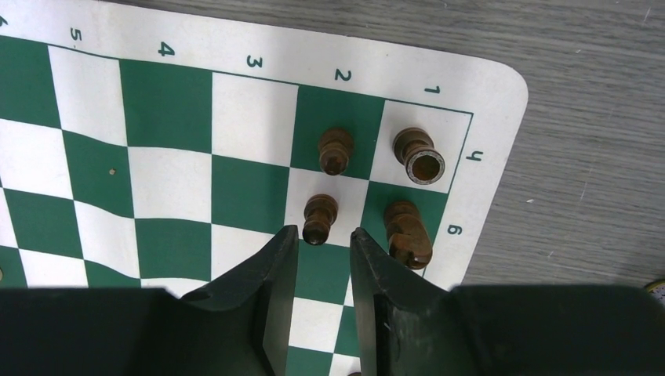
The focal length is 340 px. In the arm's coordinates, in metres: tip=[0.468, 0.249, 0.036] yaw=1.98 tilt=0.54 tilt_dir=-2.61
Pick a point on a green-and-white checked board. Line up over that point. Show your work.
Green-and-white checked board: pixel (169, 109)
Going straight down, the gripper lands at: (321, 233)
Error right in the image ≈ -0.068 m
Error up in the image ≈ 0.052 m
Image right, in the arm's axes = (cos(yaw), sin(yaw)) = (cos(1.98), sin(1.98)) = (-0.398, 0.917)
Image up, in the arm's axes = (-sin(yaw), cos(yaw)) = (-0.917, -0.398)
Move = error right * image right + error up * image up = -0.068 * (-0.398, 0.917) + 0.052 * (-0.917, -0.398) = (-0.021, -0.083) m
Goal = tip + move = (0.468, 0.249) + (-0.021, -0.083) = (0.447, 0.166) m
Length of the move = sqrt((-0.021)^2 + (-0.083)^2) = 0.086 m
Lined up already (within 0.02 m)? 0.086 >= 0.02, so no
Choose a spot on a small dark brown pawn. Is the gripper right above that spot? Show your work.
Small dark brown pawn: pixel (321, 204)
Going straight down, the gripper lands at: (321, 233)
Error right in the image ≈ -0.001 m
Error up in the image ≈ 0.010 m
Image right, in the arm's axes = (cos(yaw), sin(yaw)) = (cos(1.98), sin(1.98)) = (-0.398, 0.917)
Image up, in the arm's axes = (-sin(yaw), cos(yaw)) = (-0.917, -0.398)
Move = error right * image right + error up * image up = -0.001 * (-0.398, 0.917) + 0.010 * (-0.917, -0.398) = (-0.009, -0.005) m
Goal = tip + move = (0.468, 0.249) + (-0.009, -0.005) = (0.459, 0.244) m
Length of the move = sqrt((-0.009)^2 + (-0.005)^2) = 0.010 m
Lined up (within 0.02 m)? 0.010 < 0.02, so yes
